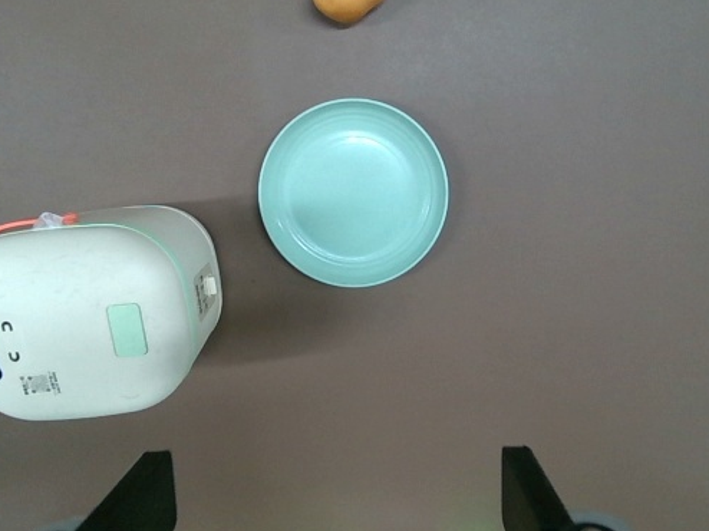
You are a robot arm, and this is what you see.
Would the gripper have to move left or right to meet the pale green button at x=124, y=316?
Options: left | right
left
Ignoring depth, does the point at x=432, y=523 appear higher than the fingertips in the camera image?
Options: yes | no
no
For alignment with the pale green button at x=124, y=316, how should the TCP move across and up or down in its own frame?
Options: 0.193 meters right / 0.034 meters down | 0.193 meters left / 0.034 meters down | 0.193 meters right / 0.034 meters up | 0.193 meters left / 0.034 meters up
0.193 meters left / 0.034 meters down
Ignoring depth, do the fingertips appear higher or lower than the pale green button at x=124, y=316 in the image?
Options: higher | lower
lower
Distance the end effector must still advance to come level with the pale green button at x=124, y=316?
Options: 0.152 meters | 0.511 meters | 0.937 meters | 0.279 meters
0.279 meters
